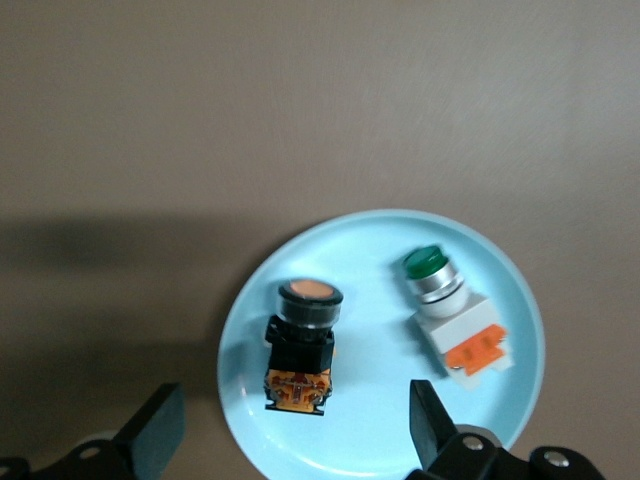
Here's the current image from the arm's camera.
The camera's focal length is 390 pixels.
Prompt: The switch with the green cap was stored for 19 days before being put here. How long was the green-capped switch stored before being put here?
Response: The green-capped switch was stored for 19 days.

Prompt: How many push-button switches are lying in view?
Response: Two

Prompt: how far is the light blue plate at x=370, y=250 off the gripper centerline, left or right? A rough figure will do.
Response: right 0.04 metres

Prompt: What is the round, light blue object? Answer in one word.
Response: Plate

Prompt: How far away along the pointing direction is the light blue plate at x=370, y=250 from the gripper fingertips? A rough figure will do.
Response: about 0.06 metres

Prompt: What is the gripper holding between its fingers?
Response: Nothing

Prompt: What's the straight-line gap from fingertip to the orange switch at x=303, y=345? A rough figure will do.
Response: about 0.03 metres

